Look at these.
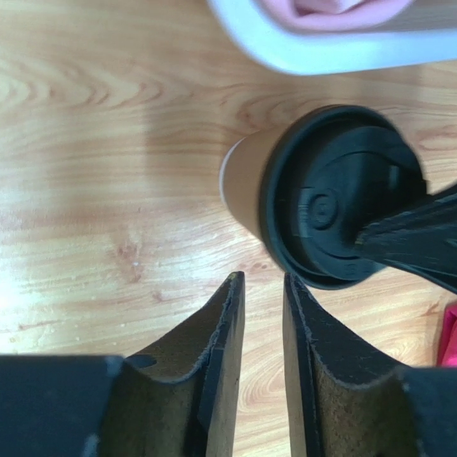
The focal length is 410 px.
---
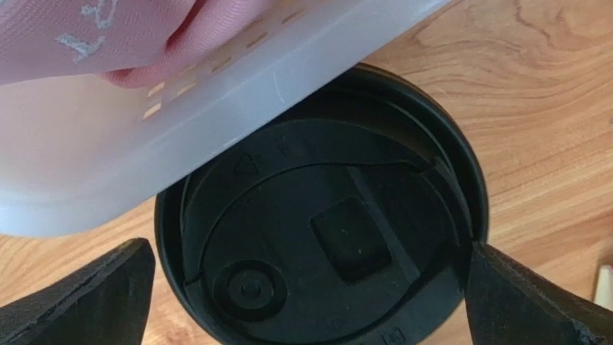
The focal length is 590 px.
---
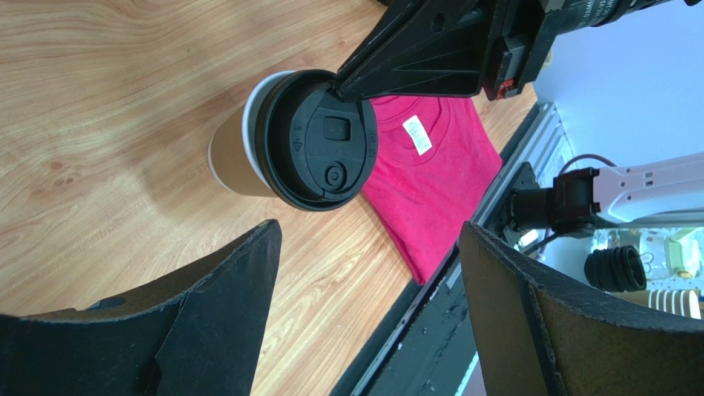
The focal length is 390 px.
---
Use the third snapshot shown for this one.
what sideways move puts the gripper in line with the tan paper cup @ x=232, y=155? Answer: Left: 0.091 metres.
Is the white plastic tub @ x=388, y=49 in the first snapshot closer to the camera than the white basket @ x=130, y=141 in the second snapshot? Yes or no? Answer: No.
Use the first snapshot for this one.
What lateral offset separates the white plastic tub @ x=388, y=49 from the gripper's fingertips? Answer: Right: 0.051 metres.
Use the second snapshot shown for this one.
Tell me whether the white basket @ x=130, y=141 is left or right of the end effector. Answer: Left.
